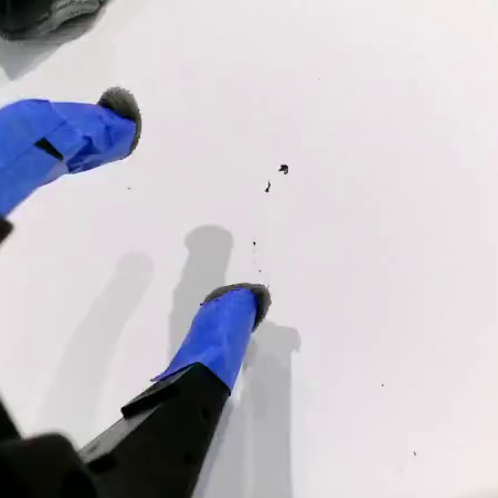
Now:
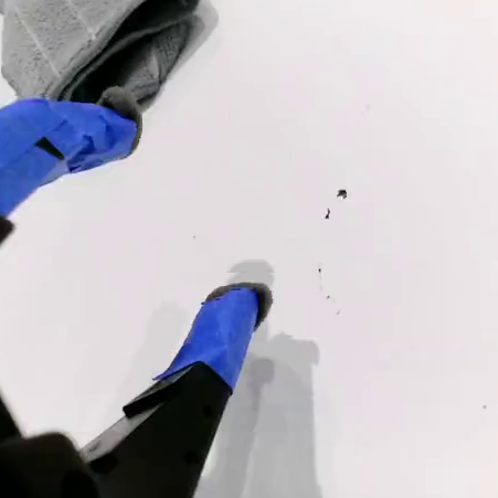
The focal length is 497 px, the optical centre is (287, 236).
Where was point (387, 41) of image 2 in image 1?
[340, 9]
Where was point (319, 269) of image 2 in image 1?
[254, 242]
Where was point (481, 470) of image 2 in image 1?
[373, 433]
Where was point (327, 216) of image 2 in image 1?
[267, 190]
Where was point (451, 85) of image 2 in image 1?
[396, 69]
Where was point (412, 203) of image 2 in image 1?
[345, 185]
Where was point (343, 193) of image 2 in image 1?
[285, 168]
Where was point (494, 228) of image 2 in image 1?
[414, 219]
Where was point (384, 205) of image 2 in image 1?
[319, 183]
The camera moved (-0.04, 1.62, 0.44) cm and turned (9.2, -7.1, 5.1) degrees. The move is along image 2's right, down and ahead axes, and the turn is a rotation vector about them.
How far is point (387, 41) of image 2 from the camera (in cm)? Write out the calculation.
In image 1: (340, 9)
Lens distortion: small
Without the rotation = (340, 9) rotated by (-9.2, 7.1, -5.1) degrees = (382, 90)
Shift in y = 90 − 41 = 49 px
Pixels from centre = 90 − 236 = -146 px
Depth = (focal length × move down − pixels from centre × move ahead) / shift = (497 × 1.62 − (-146) × 0.44) / 49 = (805.14 − (-64.24)) / 49 = 869.38 / 49 = 17.7 cm
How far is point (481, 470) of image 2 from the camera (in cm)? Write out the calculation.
In image 1: (373, 433)
Lens distortion: small
Without the rotation = (373, 433) rotated by (-9.2, 7.1, -5.1) degrees = (472, 529)
Shift in y = 529 − 470 = 59 px
Pixels from centre = 529 − 236 = 293 px
Depth = (focal length × move down − pixels from centre × move ahead) / shift = (497 × 1.62 − 293 × 0.44) / 59 = (805.14 − 128.92) / 59 = 676.22 / 59 = 11.5 cm
